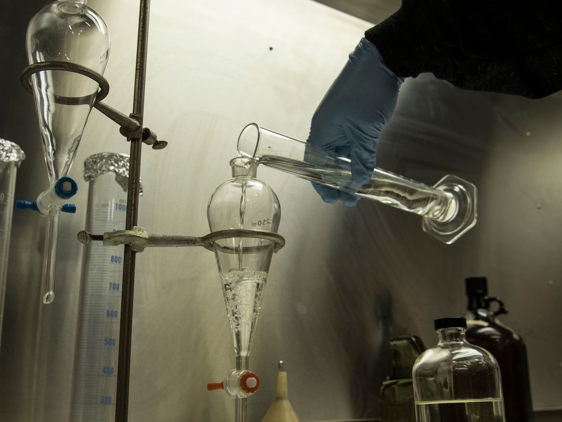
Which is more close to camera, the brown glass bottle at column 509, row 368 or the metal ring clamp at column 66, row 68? metal ring clamp
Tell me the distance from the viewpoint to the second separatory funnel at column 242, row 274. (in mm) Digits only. 704
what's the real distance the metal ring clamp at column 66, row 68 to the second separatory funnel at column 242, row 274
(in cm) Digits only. 24.7
